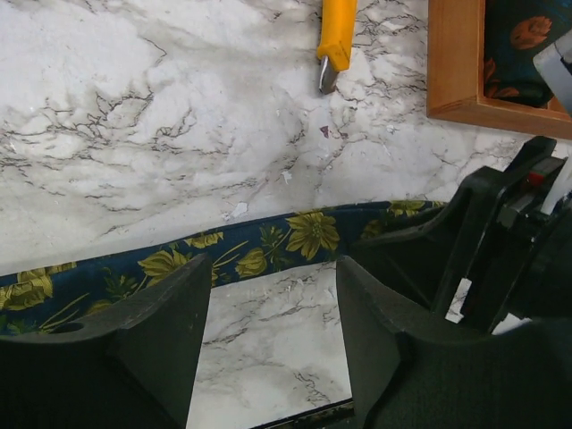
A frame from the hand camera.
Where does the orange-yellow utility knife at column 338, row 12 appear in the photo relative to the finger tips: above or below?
Above

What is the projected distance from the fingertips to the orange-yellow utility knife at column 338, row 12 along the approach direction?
17.8 centimeters

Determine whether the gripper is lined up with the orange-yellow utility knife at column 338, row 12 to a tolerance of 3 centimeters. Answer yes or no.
No

